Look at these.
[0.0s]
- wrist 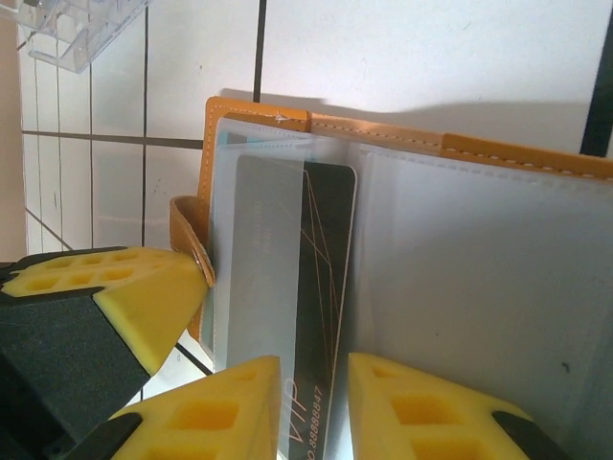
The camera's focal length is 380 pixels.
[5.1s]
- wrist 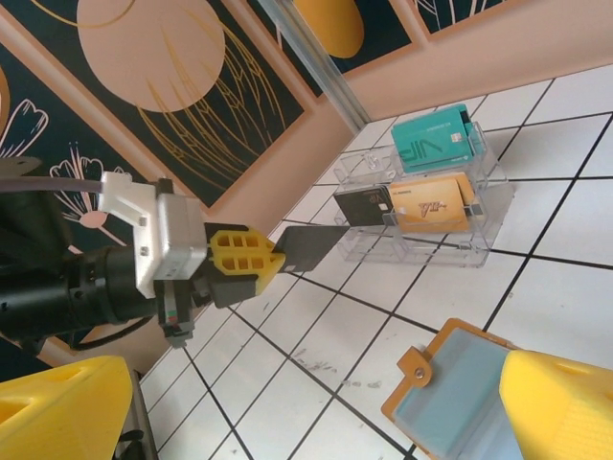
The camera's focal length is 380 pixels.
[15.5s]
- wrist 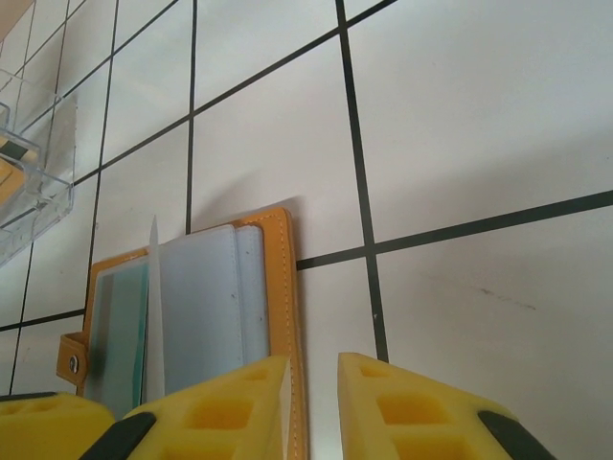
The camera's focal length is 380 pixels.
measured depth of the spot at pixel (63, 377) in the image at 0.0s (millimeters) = 118
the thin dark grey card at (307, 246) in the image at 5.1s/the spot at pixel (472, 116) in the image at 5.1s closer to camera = thin dark grey card at (307, 246) in the image at 5.1s
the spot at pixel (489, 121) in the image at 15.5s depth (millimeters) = 119
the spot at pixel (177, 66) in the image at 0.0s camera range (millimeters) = 172
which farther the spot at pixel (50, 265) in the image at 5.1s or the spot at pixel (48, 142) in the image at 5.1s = spot at pixel (48, 142) in the image at 5.1s
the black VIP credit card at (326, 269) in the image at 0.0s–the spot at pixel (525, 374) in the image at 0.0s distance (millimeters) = 49
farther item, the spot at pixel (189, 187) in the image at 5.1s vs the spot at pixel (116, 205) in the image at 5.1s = spot at pixel (189, 187) in the image at 5.1s
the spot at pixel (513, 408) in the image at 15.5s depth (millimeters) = 100
